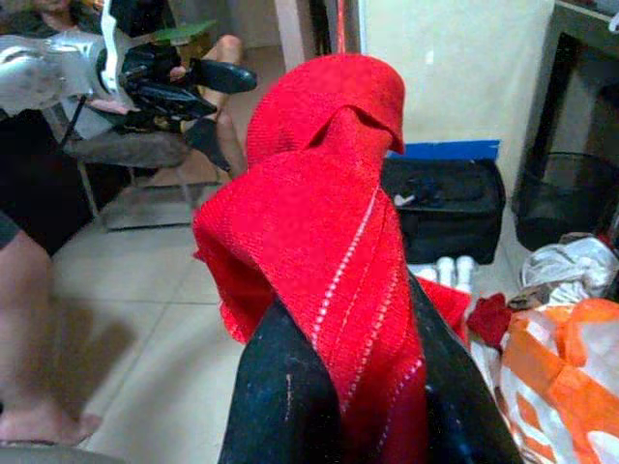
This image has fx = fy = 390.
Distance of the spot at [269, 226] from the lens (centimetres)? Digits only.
6.8
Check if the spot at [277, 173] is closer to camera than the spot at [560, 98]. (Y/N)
Y
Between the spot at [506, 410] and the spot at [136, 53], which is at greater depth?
spot at [506, 410]
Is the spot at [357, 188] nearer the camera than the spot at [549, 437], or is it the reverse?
spot at [357, 188]
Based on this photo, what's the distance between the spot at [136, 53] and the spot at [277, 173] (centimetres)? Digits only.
38.0
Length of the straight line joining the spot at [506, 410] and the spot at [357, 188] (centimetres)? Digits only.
93.1
